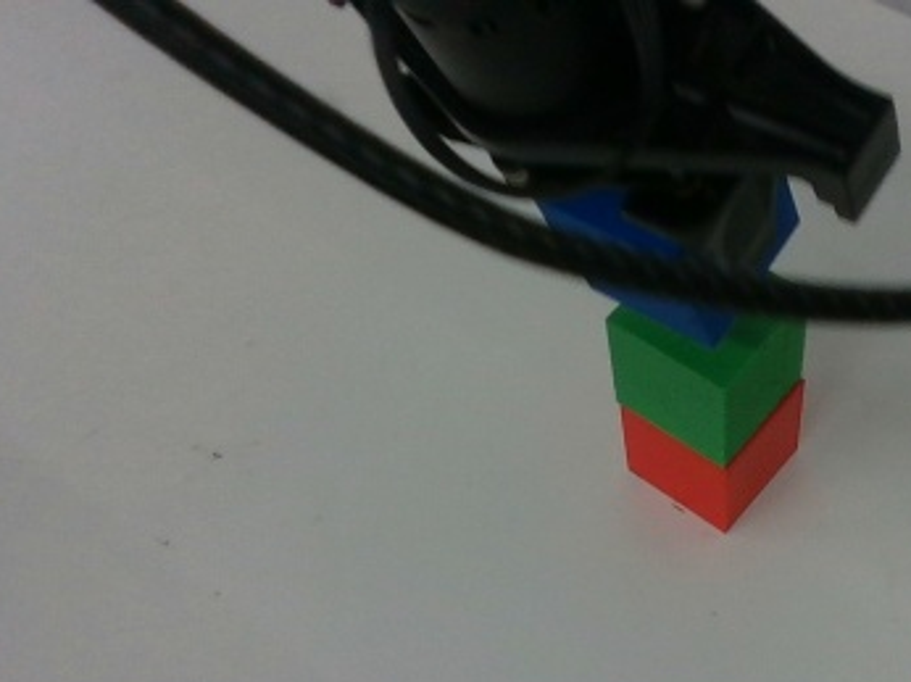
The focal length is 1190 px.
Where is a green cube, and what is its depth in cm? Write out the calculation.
Pixel: (706, 393)
Edges: (615, 383), (786, 394)
Span in the image = √((786 − 615)² + (394 − 383)²) = 171 px
Real span ≈ 6.1 cm
Distance = focal length × real span / span in the image = 1190 × 6.1 / 171 = 42.5 cm
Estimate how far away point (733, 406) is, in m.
0.399
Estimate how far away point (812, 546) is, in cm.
45.9
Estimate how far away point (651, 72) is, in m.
0.250
